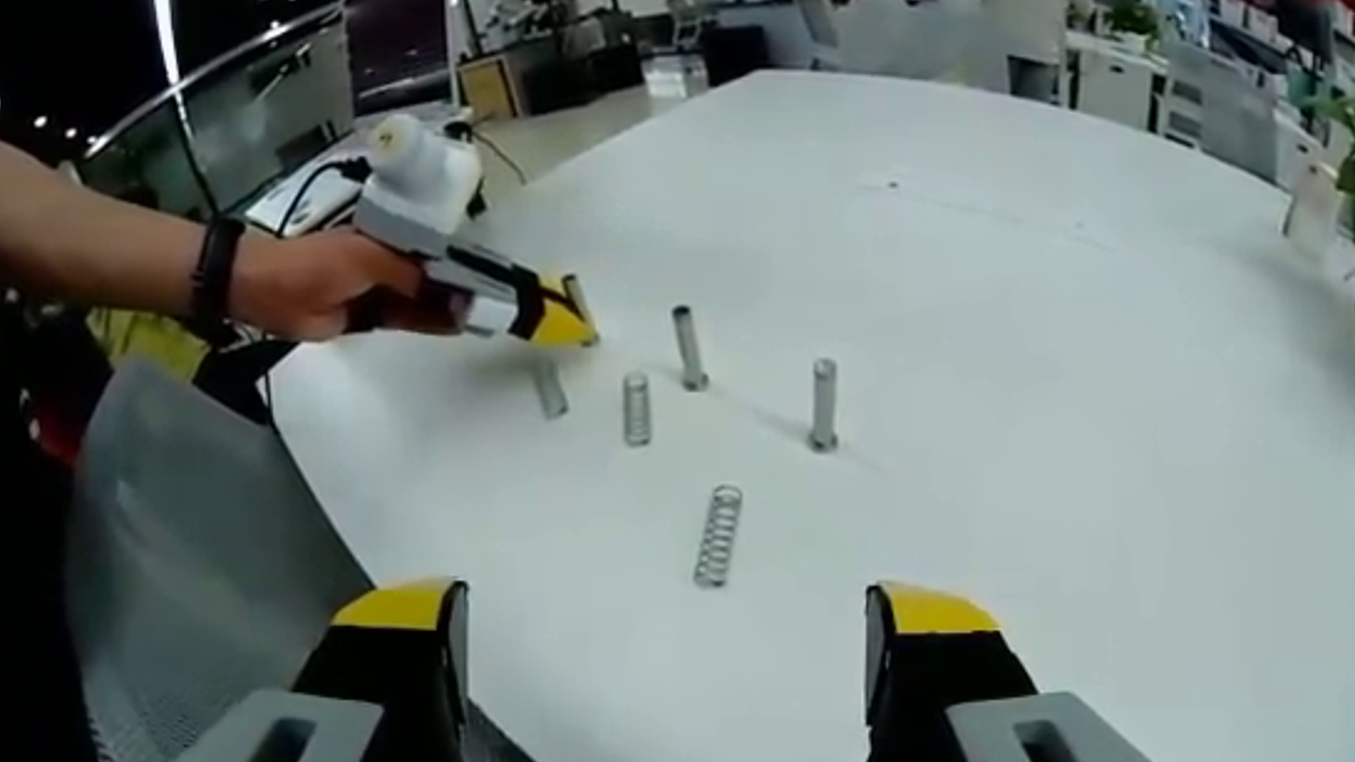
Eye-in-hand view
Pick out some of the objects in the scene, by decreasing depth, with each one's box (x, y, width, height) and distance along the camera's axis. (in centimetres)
1. metal spring: [623, 372, 30, 75], 34.6 cm
2. metal bolt: [673, 305, 37, 87], 33.5 cm
3. metal bolt: [809, 357, 30, 95], 27.6 cm
4. metal spring: [692, 484, 50, 104], 25.9 cm
5. black wristband: [189, 216, 57, 112], 22.5 cm

